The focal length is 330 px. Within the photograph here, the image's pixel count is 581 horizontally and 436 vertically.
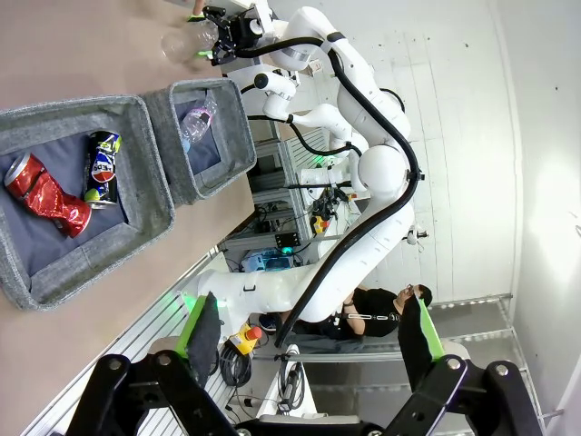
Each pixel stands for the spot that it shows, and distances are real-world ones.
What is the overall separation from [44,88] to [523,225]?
4.07 metres

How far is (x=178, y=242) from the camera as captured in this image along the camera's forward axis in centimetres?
62.9

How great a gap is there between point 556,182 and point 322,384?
3080mm

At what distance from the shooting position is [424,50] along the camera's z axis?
3005mm

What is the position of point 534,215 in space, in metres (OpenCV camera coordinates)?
(2.531, -0.070, 2.842)

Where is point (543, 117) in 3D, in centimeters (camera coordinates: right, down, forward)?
(236.8, -99.5, 239.0)

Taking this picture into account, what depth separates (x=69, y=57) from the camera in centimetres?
38.5

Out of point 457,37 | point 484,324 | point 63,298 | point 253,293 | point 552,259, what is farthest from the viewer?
point 484,324

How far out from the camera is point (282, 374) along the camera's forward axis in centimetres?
108.9

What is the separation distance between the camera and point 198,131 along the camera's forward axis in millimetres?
639

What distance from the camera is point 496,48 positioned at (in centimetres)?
275.1

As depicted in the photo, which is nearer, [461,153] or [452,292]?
[461,153]

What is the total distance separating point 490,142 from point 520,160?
0.41m

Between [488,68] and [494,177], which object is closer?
[488,68]

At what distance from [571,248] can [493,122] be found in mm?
1616

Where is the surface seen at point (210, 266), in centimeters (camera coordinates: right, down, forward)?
(-24.7, 13.0, 95.0)

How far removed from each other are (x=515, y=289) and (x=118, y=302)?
4220mm

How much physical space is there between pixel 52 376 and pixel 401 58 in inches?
145.70

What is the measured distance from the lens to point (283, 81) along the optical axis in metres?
1.33

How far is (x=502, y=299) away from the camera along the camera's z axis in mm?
3619

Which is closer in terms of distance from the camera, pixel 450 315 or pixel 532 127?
pixel 532 127

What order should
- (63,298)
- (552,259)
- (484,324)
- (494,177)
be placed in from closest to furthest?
(63,298) → (552,259) → (494,177) → (484,324)

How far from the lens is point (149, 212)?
51.5cm
